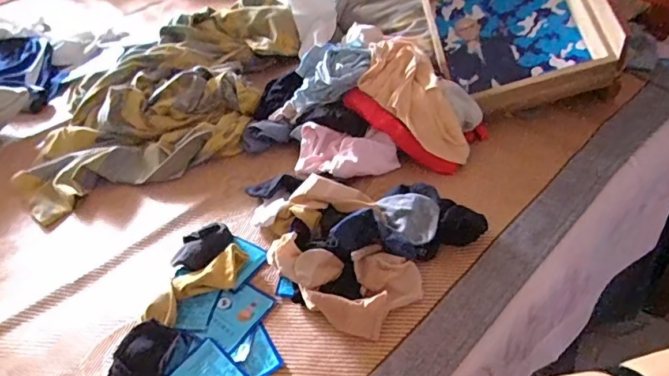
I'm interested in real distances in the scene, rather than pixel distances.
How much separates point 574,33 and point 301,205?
676mm

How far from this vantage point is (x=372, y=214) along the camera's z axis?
0.674 meters

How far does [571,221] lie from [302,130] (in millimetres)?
478

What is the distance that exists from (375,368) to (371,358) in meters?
0.013

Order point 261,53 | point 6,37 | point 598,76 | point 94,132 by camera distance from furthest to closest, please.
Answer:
point 6,37
point 261,53
point 94,132
point 598,76

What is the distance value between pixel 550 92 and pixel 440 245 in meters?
0.392

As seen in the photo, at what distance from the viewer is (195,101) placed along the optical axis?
941 millimetres

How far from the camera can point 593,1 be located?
2.730ft

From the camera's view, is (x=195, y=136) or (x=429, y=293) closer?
(x=429, y=293)

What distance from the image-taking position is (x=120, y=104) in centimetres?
93.5

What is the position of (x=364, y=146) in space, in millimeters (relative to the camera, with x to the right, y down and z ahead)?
(52, -73, 811)

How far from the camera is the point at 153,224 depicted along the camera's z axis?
2.728 feet

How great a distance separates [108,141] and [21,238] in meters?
0.253

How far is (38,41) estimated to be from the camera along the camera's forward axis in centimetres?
129.7

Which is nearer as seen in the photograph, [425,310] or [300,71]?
[425,310]

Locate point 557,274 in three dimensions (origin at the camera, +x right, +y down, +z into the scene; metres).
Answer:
(0.327, 0.128, 0.680)

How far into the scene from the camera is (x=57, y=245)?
812 mm

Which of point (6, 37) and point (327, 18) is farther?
point (6, 37)

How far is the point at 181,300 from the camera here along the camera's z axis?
0.671 m

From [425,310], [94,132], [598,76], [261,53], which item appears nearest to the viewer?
[425,310]

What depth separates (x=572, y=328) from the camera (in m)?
0.770

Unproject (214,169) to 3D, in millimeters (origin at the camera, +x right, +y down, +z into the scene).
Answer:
(-234, -36, 900)

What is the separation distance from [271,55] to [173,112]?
0.956 feet
